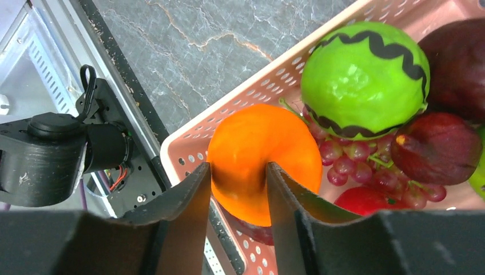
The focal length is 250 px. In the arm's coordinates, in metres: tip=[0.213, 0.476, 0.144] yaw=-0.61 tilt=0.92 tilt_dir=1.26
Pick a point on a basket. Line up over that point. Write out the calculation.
Basket: pixel (416, 15)
Where the gripper would land: (239, 166)
Offset right in the picture: about 0.120 m
Offset up in the picture: about 0.122 m
Picture right, in the arm's axes = (cos(yaw), sin(yaw)) = (cos(-0.61), sin(-0.61)) = (0.820, -0.573)
Picture up, in the arm's axes = (-sin(yaw), cos(yaw)) = (0.573, 0.820)
Move = offset right * picture right + offset up * picture up = 0.120 * (0.820, -0.573) + 0.122 * (0.573, 0.820) = (0.168, 0.031) m
Target = tip + move = (0.213, 0.476) + (0.168, 0.031) = (0.381, 0.507) m
Distance to move = sqrt(0.168^2 + 0.031^2) = 0.171 m
Lined up before the move (within 0.02 m)? 0.171 >= 0.02, so no
